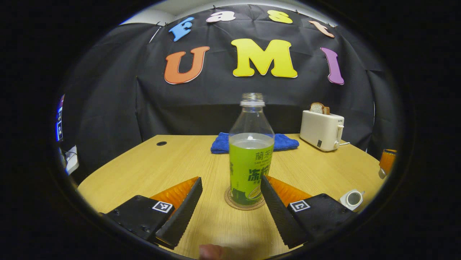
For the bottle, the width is 51 millimetres.
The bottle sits 123 millimetres from the camera.
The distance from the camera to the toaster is 316 millimetres.
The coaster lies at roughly 152 millimetres from the camera.
